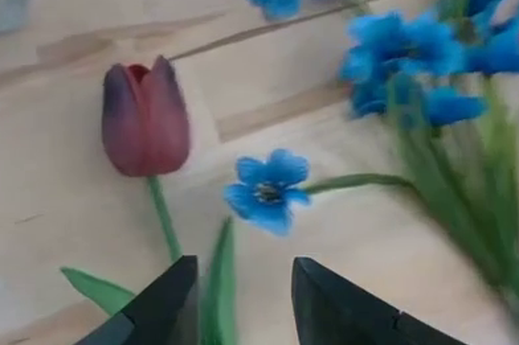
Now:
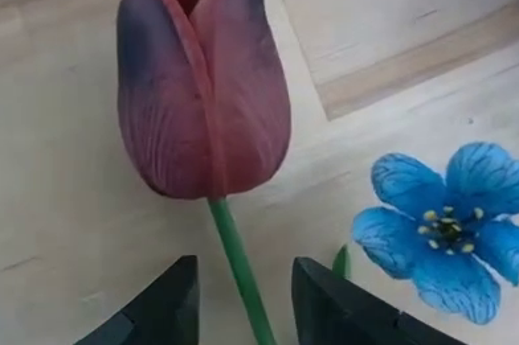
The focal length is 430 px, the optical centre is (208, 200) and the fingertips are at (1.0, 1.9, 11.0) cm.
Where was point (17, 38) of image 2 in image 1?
[43, 88]
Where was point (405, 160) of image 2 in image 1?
[250, 159]
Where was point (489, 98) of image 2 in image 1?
[317, 134]
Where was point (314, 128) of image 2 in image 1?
[212, 147]
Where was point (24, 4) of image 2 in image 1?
[47, 70]
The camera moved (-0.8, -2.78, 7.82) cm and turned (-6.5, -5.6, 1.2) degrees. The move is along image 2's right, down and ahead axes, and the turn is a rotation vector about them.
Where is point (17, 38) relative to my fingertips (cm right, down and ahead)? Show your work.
In image 1: (43, 88)
Lens distortion: small
Without the rotation = (43, 88) rotated by (6.5, 5.6, -1.2) degrees = (82, 42)
Parallax in x = 82 - 17 = 65 px
Pixels from centre = 82 - 208 = -126 px
Depth = (focal length × move right - pixels from centre × move ahead) / parallax = (430 × (-0.8) - (-126) × 7.82) / 65 = (-344 - (-985.32)) / 65 = 641.32 / 65 = 9.9 cm
Right of the camera = (x - centre x) × depth / focal length = (17 - 208) × 9.9 / 430 = -4.4 cm
Down from the camera = (y - centre y) × depth / focal length = (38 - 200) × 9.9 / 430 = -3.7 cm
Offset = (right, down, depth) - fingertips = (-4.4, -3.7, 9.9) - (1.0, 1.9, 11.0) = (-5.4, -5.6, -1.1) cm
Would the fingertips close on that exact spot? no
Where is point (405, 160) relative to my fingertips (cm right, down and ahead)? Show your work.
In image 1: (250, 159)
Lens distortion: small
Without the rotation = (250, 159) rotated by (6.5, 5.6, -1.2) degrees = (293, 107)
Parallax in x = 293 - 405 = -112 px
Pixels from centre = 293 - 208 = 85 px
Depth = (focal length × move right - pixels from centre × move ahead) / parallax = (430 × (-0.8) - 85 × 7.82) / (-112) = (-344 - 664.7) / (-112) = -1008.7 / (-112) = 9.0 cm
Right of the camera = (x - centre x) × depth / focal length = (405 - 208) × 9.0 / 430 = 4.1 cm
Down from the camera = (y - centre y) × depth / focal length = (160 - 200) × 9.0 / 430 = -0.8 cm
Offset = (right, down, depth) - fingertips = (4.1, -0.8, 9.0) - (1.0, 1.9, 11.0) = (3.1, -2.7, -2.0) cm
Would the fingertips close on that exact spot? no
